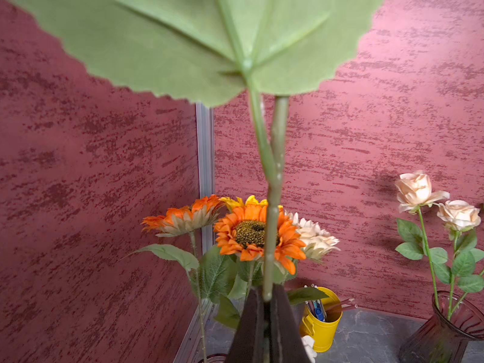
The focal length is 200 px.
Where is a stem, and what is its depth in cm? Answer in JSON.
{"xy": [425, 240], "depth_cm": 42.0}
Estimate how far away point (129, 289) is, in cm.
31.7
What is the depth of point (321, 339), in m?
0.506
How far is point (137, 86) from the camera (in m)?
0.072
